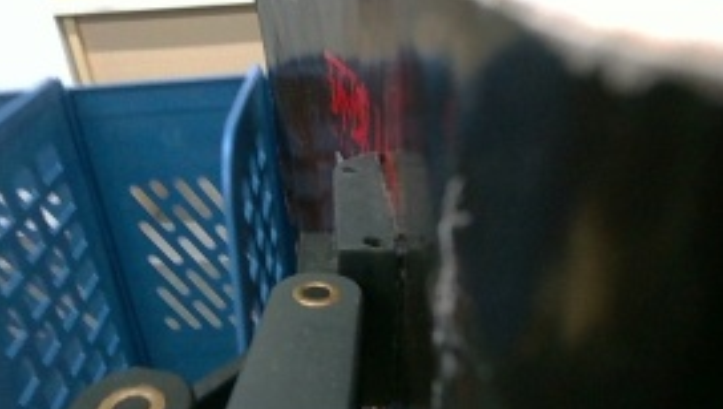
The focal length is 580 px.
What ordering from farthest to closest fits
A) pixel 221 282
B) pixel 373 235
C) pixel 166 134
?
pixel 221 282 > pixel 166 134 > pixel 373 235

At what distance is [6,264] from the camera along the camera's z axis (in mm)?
195

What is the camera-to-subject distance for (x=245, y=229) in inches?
7.02

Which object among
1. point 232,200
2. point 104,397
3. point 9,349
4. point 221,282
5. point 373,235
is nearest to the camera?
point 104,397

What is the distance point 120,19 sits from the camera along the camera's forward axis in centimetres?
129.3

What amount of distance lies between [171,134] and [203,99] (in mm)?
22

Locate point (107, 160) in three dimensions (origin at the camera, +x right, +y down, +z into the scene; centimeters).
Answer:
(-11.0, -1.9, 24.5)

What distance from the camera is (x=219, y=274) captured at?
28.0cm

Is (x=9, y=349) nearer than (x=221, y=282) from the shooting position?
Yes

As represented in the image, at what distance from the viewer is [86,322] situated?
0.807ft

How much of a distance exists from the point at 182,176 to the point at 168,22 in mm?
1184

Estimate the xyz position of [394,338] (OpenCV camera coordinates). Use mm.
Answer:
(5, 21, 91)

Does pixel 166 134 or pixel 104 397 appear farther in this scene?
pixel 166 134

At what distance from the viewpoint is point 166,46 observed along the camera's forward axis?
1.33 meters

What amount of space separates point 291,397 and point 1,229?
0.565 feet

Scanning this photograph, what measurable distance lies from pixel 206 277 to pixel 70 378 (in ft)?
0.24

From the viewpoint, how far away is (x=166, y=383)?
6.2 cm

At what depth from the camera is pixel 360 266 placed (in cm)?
8.7

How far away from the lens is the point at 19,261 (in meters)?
0.20

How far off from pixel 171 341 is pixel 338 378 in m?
0.26

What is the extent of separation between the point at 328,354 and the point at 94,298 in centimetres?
21.7

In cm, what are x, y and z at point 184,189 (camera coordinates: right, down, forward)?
(-7.9, -0.7, 25.5)
